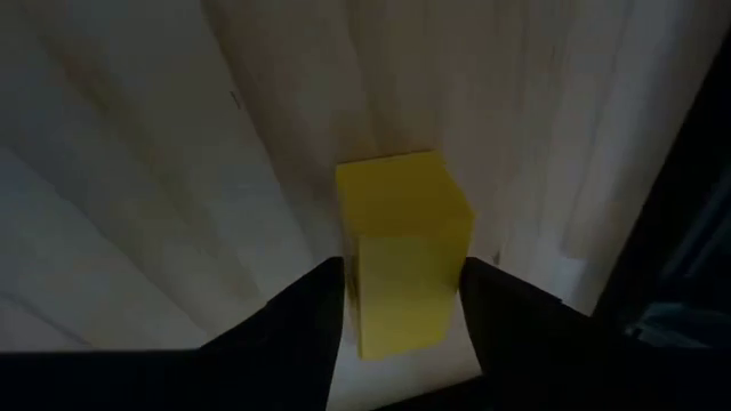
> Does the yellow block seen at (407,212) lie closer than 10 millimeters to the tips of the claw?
no
